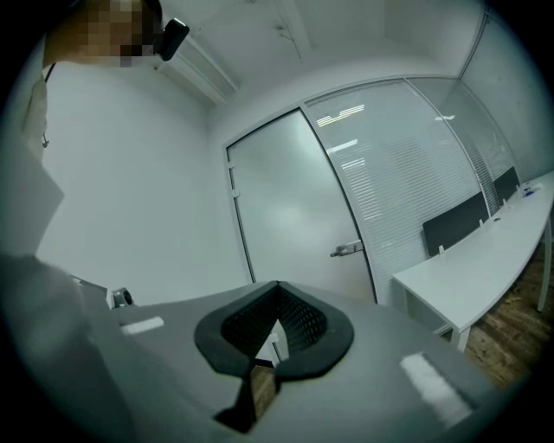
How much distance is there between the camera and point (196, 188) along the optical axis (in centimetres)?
109.3

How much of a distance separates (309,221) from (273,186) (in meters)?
0.40

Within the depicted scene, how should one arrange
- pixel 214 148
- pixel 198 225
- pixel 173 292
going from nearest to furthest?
pixel 173 292 < pixel 198 225 < pixel 214 148

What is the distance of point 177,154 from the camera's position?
0.99 metres

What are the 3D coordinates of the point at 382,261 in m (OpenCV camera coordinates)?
(0.648, 0.265, 0.670)

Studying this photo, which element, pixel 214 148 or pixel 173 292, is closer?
pixel 173 292

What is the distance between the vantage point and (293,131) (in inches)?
40.41

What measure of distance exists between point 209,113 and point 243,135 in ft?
3.81

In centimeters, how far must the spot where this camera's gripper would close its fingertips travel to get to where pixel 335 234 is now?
81.3

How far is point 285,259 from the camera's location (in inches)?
36.65

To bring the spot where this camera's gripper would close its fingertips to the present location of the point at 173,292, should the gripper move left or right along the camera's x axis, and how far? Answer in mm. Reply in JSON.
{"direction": "left", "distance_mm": 647}

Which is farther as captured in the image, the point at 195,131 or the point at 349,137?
the point at 195,131

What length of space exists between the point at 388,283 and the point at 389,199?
537mm

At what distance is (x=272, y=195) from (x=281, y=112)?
33.74 inches

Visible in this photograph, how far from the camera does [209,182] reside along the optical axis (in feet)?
4.20

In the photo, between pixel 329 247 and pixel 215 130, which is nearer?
pixel 329 247

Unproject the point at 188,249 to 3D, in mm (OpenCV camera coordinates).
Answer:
(-668, 224, 844)

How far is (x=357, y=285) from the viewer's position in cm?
72.3

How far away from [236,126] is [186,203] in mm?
1030

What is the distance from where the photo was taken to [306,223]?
2.961 feet

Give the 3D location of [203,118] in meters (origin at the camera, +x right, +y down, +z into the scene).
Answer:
(-1.096, -1.480, 1.485)

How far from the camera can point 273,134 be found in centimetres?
109.7

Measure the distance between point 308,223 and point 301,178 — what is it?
343 mm

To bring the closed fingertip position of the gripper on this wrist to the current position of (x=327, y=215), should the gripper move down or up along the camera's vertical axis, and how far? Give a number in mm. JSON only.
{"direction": "up", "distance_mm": 83}

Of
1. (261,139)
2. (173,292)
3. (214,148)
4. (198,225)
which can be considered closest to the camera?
(173,292)

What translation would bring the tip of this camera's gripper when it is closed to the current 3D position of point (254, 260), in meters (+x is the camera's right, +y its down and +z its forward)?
(-0.191, 0.285, 0.919)

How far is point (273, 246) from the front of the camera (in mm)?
976
